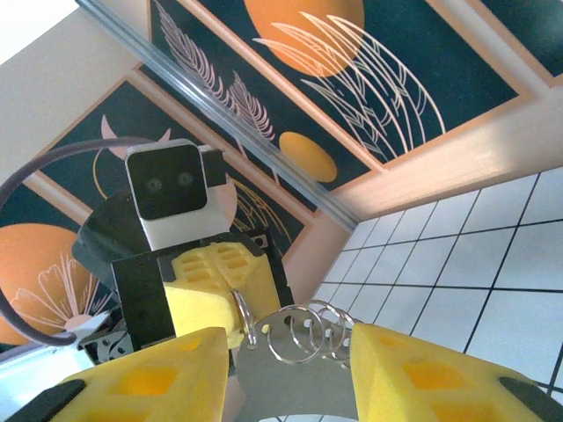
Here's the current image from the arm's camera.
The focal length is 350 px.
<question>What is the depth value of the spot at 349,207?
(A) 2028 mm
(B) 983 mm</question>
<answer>B</answer>
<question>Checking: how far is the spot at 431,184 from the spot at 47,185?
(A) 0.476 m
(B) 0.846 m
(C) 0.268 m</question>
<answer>B</answer>
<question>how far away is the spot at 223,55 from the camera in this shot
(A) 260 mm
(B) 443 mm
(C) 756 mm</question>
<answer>C</answer>
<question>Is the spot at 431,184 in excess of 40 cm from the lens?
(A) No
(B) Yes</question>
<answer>B</answer>
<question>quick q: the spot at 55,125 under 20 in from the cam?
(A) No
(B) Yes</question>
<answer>A</answer>
